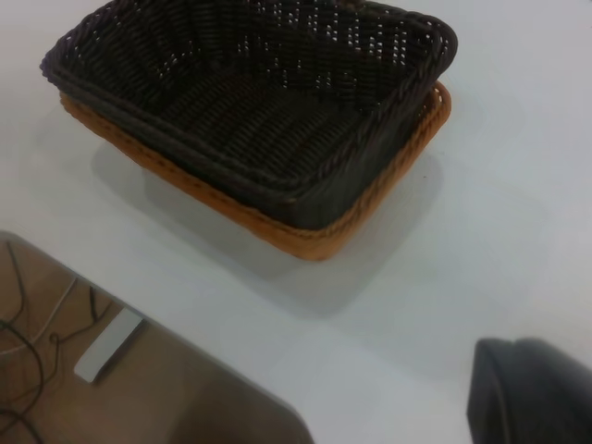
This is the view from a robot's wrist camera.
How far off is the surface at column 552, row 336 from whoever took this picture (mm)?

471 millimeters, roughly.

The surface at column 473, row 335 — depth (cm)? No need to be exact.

Its depth is about 48 centimeters.

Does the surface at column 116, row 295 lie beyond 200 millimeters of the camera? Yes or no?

yes

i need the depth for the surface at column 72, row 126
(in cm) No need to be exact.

It's about 62 centimeters away.

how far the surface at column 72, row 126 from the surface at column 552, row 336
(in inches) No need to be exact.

Roughly 20 inches in a straight line.

